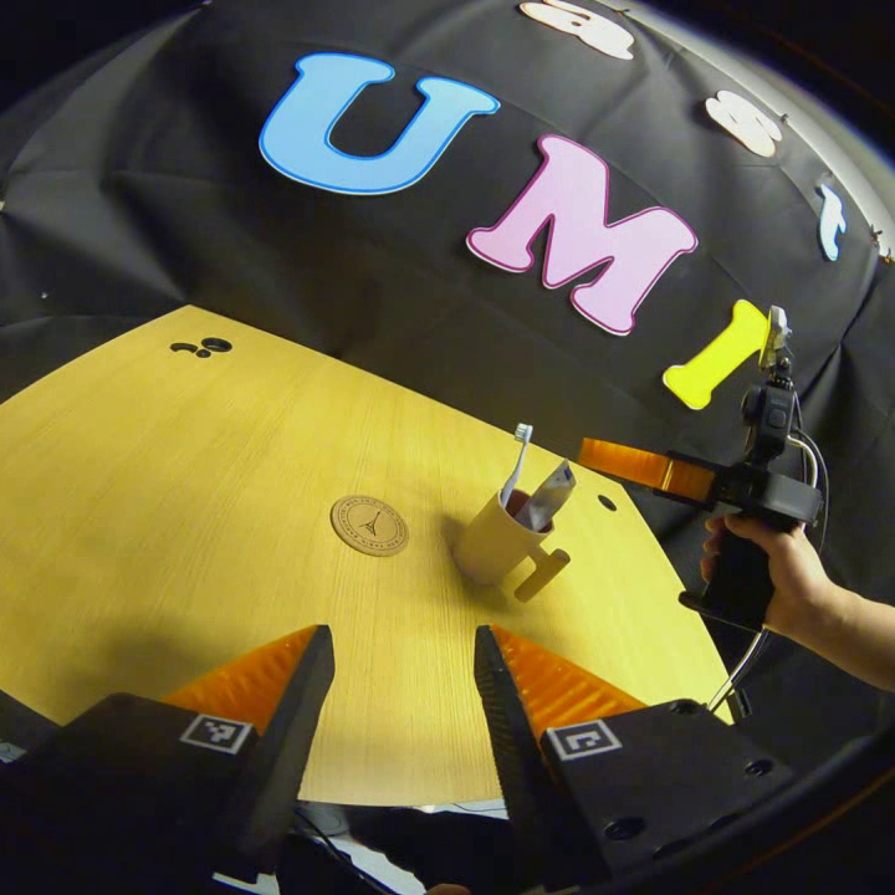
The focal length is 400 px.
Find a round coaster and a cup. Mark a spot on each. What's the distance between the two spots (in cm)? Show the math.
Round coaster: pixel (369, 523), depth ~ 42.6 cm
Cup: pixel (499, 542), depth ~ 39.5 cm
Offset across the image ~ 13.7 cm
Depth offset = 42.6 - 39.5 = 3.1 cm
Total distance = sqrt(offset across the image**2 + depth offset**2) = sqrt(13.7**2 + 3.1**2) = 14.0 cm
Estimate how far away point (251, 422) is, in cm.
47.6
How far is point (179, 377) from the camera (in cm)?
47.3
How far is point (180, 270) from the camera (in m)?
0.551
